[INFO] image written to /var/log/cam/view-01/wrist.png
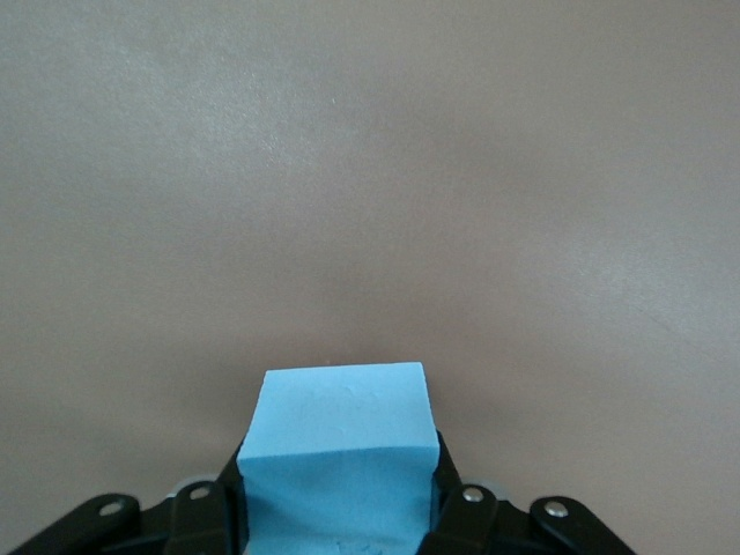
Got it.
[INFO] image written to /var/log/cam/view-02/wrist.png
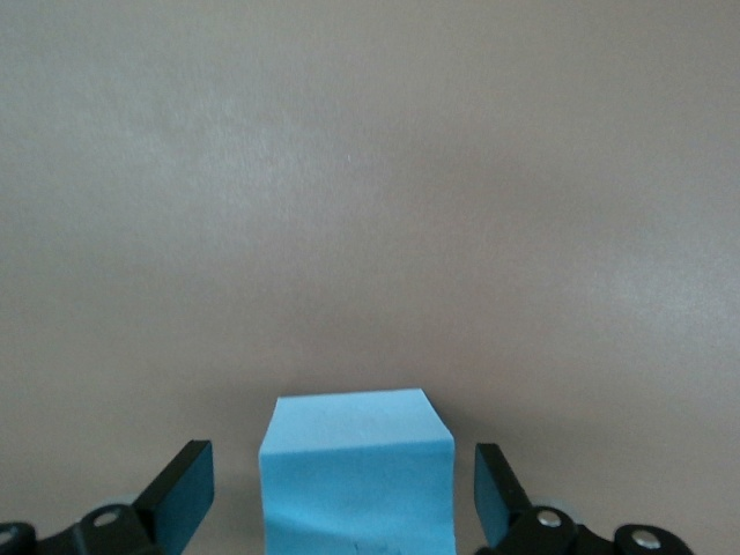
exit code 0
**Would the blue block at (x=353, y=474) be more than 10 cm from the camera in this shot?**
yes

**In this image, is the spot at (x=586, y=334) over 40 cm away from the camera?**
no

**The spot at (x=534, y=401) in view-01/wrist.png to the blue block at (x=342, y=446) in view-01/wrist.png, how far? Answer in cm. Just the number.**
13.6

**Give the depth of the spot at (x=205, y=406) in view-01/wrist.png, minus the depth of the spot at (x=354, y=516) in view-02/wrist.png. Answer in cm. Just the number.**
6.7

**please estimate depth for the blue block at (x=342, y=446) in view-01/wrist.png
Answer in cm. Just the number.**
12.6

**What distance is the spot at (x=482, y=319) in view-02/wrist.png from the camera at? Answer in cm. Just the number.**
19.2

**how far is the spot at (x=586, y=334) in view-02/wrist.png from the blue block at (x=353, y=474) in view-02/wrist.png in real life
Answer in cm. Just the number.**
12.2

